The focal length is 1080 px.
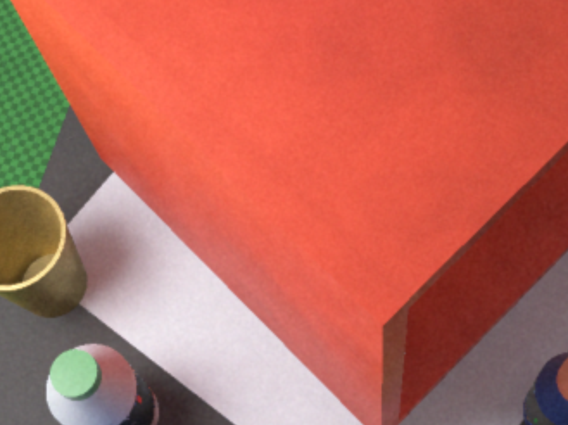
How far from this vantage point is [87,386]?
2.240 feet

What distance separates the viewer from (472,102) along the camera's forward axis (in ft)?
1.75

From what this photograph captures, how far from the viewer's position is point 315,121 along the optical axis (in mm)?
536

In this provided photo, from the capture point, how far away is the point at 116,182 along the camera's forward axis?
879 mm

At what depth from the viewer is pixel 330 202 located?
0.52 meters

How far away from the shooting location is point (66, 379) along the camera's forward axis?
686 millimetres

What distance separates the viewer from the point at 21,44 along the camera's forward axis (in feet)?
6.63

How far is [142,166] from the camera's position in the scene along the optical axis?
28.87 inches

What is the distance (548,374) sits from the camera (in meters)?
0.71
